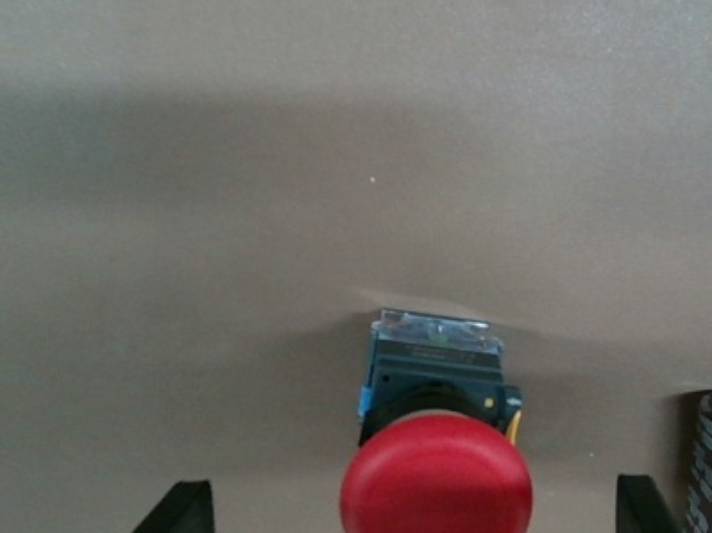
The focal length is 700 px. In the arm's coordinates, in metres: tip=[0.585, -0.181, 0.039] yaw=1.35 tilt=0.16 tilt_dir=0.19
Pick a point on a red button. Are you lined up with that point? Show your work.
Red button: at (439, 489)
Going straight down, the gripper lands at: (418, 495)
Error right in the picture ≈ 0.005 m
Error up in the picture ≈ 0.021 m
Picture right, in the arm's axes = (cos(yaw), sin(yaw)) = (cos(1.35), sin(1.35)) = (0.219, 0.976)
Picture up, in the arm's axes = (-sin(yaw), cos(yaw)) = (-0.976, 0.219)
Move = error right × picture right + error up × picture up = 0.005 × (0.219, 0.976) + 0.021 × (-0.976, 0.219) = (-0.019, 0.009) m
Goal = tip + move = (0.585, -0.181) + (-0.019, 0.009) = (0.566, -0.172) m
Length of the move = √((-0.019)² + 0.009²) = 0.021 m
Lined up (within 0.02 m)? 0.021 ≥ 0.02, so no
